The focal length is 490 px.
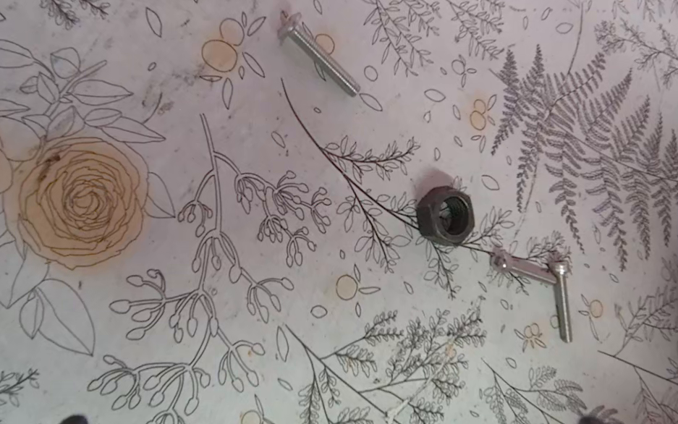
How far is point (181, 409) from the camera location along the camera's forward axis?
0.17m

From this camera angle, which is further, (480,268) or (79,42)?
(480,268)

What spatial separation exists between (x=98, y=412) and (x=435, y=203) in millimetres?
133

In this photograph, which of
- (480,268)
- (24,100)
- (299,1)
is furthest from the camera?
(480,268)

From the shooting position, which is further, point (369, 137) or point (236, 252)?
point (369, 137)

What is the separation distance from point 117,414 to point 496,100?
0.617 feet

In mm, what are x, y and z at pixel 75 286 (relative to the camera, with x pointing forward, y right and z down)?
(155, -82, 21)

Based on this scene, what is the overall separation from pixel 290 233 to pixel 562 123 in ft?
0.48

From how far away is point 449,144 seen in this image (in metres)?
0.21

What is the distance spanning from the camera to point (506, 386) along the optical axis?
0.22 metres

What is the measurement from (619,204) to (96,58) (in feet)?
0.81

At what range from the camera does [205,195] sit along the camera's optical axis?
17.0cm

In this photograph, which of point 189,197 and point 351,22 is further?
point 351,22

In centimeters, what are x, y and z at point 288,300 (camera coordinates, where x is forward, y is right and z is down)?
(18.1, -1.8, 2.9)

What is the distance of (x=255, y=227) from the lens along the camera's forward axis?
0.18 metres

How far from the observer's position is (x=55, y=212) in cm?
15.2

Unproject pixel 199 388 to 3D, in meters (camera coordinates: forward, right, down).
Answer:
(0.169, -0.046, 0.054)

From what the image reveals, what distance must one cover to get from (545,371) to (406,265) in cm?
8.4

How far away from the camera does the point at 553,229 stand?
0.23 meters

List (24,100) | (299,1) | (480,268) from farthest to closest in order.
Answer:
(480,268)
(299,1)
(24,100)

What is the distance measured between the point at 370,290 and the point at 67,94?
125 mm

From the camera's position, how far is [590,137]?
24.4 centimetres

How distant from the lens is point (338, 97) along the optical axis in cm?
19.0
